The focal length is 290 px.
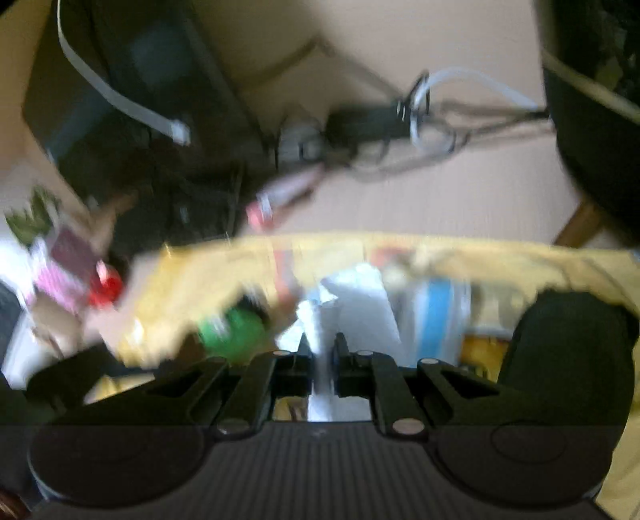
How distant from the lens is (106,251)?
1.656ft

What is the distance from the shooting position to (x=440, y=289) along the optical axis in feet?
0.610

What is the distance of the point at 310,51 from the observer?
32.5cm

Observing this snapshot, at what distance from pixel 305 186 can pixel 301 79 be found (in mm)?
166

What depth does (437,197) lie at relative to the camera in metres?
0.291

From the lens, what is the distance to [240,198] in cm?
40.2

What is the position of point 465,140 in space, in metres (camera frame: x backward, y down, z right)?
(-0.312, -0.155, 0.179)

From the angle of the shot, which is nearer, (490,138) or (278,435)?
(278,435)

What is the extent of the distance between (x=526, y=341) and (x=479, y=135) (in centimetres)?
27.5

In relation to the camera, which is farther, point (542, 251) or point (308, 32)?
point (308, 32)

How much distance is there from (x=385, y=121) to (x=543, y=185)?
20.9 centimetres

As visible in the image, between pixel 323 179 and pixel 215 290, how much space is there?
19.9 cm

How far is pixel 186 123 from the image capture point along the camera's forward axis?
307 millimetres

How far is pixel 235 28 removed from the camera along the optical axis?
0.999ft

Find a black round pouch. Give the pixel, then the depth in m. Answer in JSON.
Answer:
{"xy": [568, 340], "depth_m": 0.133}

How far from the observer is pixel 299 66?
349 millimetres

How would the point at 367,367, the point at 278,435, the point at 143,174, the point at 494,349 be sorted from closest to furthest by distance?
the point at 278,435 < the point at 367,367 < the point at 494,349 < the point at 143,174

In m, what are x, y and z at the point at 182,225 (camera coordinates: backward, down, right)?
(-0.427, -0.064, -0.211)
